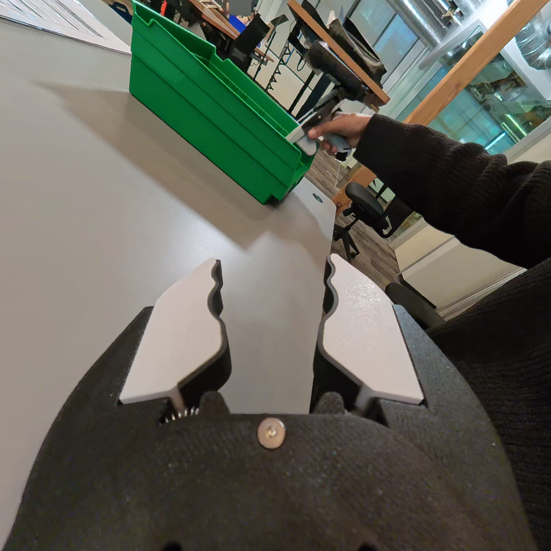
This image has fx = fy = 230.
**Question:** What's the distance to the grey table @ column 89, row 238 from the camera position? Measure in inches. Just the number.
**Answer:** 7.0

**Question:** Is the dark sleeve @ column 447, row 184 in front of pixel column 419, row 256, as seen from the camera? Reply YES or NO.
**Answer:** YES

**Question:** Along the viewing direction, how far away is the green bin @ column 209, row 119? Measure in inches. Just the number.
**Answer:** 13.1

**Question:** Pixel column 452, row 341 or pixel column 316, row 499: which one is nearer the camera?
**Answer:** pixel column 316, row 499

